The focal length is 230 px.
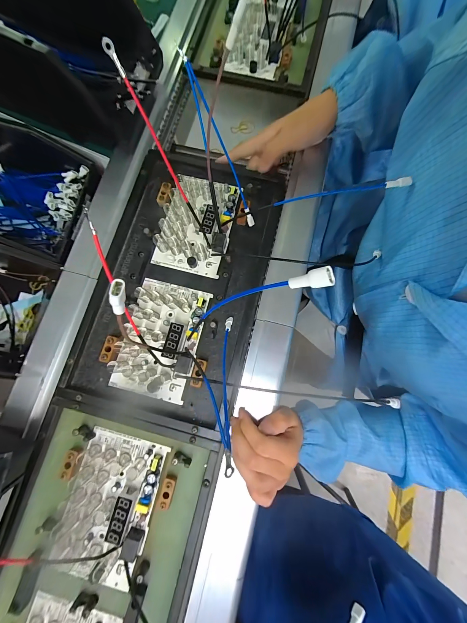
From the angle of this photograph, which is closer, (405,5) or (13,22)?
(13,22)

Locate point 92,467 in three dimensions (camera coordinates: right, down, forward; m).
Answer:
(-0.155, 0.172, 0.255)

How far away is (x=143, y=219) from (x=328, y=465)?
15.56 inches

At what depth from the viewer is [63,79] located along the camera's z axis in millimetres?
241

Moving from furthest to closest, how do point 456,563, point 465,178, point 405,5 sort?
point 456,563
point 405,5
point 465,178

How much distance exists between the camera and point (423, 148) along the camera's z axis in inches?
8.36

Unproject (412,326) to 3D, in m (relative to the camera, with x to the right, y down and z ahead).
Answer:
(0.168, 0.014, 0.216)

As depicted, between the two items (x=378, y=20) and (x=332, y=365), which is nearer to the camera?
(x=332, y=365)

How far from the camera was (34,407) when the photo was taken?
0.26 metres

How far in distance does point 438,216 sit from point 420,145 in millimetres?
76

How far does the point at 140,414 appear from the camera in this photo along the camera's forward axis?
0.26 metres

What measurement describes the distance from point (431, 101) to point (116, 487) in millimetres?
477

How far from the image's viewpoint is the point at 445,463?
256mm

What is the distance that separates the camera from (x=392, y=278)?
0.24 metres

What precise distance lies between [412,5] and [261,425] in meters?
0.69

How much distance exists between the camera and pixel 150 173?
1.040ft

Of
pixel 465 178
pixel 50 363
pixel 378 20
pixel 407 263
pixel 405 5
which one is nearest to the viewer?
pixel 465 178

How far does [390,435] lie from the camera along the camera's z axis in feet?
0.94

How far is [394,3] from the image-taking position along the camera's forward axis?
0.39 meters

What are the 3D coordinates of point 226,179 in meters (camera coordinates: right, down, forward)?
(-0.010, -0.184, 0.322)

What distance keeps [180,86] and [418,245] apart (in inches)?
16.90

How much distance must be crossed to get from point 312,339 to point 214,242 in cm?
31.3

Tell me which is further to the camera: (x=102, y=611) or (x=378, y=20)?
(x=378, y=20)
